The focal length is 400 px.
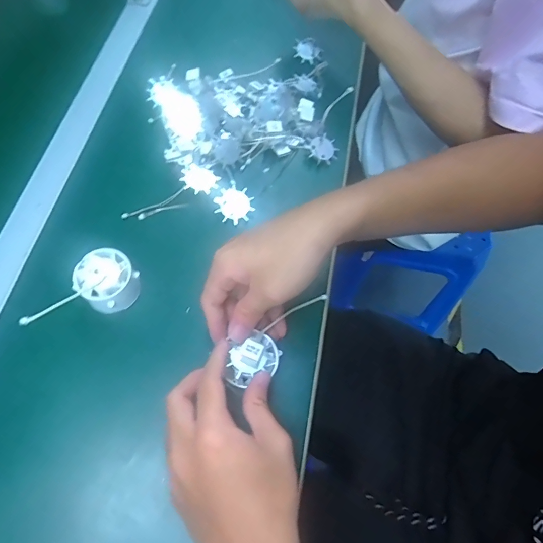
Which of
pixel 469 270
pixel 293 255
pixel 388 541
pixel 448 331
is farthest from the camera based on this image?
pixel 448 331

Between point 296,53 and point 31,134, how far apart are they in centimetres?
51.2

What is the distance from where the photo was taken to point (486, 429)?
0.407 metres

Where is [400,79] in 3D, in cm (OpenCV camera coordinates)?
(14.2, -21.1, 44.3)

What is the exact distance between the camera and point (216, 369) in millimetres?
292

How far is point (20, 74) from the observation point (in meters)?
0.695

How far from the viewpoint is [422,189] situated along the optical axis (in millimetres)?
310

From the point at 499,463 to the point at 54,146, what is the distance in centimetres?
58.6

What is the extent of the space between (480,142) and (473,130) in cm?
11.5

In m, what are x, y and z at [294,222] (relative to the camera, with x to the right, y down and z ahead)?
(0.017, -0.036, 0.297)

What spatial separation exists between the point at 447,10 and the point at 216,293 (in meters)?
0.401

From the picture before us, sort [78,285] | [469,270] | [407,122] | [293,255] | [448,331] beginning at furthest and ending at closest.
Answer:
[448,331], [469,270], [407,122], [78,285], [293,255]

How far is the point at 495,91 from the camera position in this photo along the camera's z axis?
36.5 centimetres

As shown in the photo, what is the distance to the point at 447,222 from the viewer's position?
1.114ft

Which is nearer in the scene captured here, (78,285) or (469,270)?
(78,285)

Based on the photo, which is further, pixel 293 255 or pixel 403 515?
pixel 403 515

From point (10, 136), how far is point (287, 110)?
1.817 feet

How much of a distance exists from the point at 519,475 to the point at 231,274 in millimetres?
317

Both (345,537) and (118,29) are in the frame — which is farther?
(118,29)

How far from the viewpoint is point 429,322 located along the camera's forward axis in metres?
0.965

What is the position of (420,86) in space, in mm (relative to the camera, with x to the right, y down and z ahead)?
(160, -199, 434)

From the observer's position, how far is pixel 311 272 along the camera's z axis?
29.2 centimetres

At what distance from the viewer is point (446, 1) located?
1.429ft
